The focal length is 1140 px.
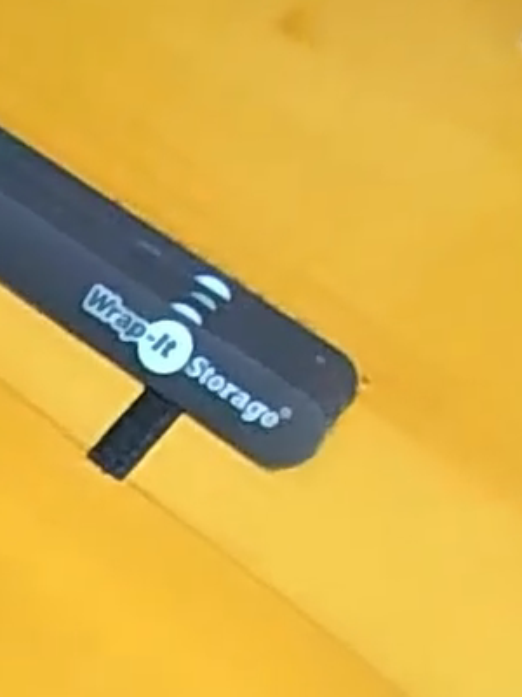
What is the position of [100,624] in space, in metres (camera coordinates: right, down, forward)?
(-0.035, 0.059, 0.249)

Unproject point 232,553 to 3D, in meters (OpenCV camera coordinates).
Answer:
(-0.007, 0.045, 0.258)

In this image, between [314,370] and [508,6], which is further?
[508,6]

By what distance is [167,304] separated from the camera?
27.9cm

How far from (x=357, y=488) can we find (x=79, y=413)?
0.067m

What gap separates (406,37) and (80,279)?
127 millimetres

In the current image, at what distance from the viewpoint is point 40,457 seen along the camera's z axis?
0.263 meters

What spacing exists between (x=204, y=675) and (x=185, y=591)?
18 mm

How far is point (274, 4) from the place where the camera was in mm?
334

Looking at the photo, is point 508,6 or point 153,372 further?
point 508,6

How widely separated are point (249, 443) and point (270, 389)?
14 millimetres

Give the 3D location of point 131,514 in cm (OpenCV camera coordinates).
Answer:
(-3.0, 3.7, 26.0)

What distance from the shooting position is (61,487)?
0.858 feet

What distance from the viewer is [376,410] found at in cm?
27.6

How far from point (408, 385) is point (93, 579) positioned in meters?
0.088

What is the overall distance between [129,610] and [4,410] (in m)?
0.055

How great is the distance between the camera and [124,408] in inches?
10.71

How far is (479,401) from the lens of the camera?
283 mm

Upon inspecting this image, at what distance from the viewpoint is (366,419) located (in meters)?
0.274

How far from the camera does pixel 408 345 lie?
287 mm
